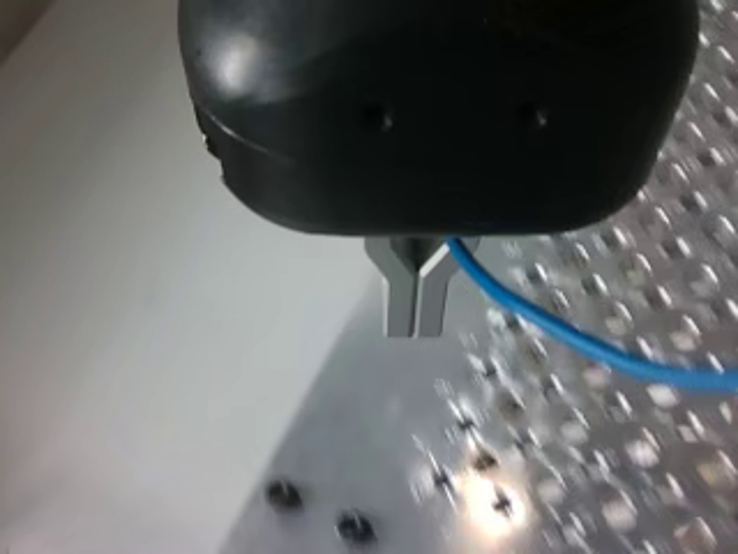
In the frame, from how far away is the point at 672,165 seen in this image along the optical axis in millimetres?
253

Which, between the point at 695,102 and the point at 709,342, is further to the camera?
the point at 695,102

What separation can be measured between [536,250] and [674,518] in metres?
0.100

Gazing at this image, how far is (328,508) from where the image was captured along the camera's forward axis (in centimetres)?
22.7

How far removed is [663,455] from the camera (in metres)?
0.200

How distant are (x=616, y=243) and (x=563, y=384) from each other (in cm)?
5.5

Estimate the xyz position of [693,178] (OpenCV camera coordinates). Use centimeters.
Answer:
(11.2, -3.4, 24.6)

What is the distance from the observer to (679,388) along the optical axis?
0.209 meters

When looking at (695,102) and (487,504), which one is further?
(695,102)

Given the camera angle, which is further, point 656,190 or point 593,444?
point 656,190

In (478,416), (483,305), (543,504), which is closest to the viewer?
(543,504)

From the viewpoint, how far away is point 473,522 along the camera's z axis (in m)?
0.208

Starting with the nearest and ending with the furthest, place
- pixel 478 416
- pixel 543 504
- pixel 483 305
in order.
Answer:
pixel 543 504, pixel 478 416, pixel 483 305

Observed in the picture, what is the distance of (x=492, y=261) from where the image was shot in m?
0.257

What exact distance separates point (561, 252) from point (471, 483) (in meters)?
0.087

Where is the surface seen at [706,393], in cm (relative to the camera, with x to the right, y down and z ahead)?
(9.8, 3.4, 20.5)

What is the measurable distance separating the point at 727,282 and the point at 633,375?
1.71 inches

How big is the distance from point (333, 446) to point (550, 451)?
2.86 inches

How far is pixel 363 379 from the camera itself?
0.249m

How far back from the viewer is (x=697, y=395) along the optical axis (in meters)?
0.206

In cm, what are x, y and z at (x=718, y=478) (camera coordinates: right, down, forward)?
(9.5, 5.5, 19.1)

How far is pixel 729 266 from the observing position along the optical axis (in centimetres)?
22.4

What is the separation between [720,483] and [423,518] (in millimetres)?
84
